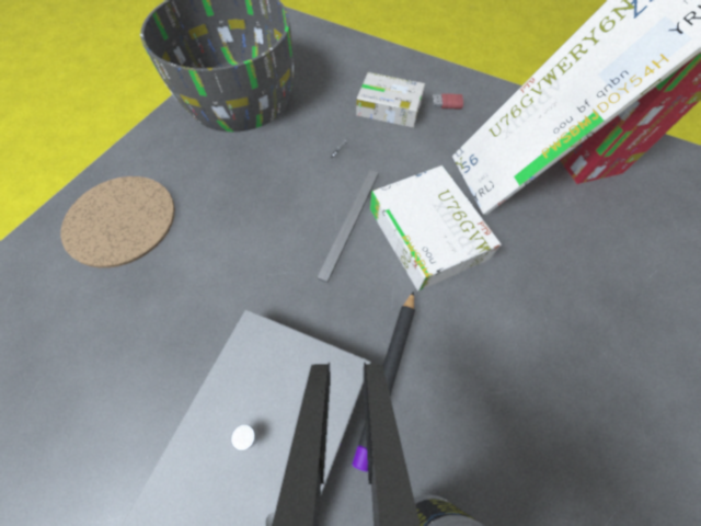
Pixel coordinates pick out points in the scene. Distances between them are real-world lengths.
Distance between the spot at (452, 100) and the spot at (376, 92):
8.4 cm
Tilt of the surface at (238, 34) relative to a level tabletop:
80°
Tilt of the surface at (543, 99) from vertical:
32°
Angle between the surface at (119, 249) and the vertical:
90°
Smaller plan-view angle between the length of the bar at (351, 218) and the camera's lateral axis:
68°
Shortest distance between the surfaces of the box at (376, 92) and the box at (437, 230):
7.6 cm
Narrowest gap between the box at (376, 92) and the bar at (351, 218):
7.1 cm
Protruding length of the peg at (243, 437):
1.2 cm
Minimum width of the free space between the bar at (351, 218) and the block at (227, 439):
5.0 cm
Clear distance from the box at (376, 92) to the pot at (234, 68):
6.9 cm
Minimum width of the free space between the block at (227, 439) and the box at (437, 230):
7.3 cm
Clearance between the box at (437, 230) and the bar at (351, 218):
0.7 cm
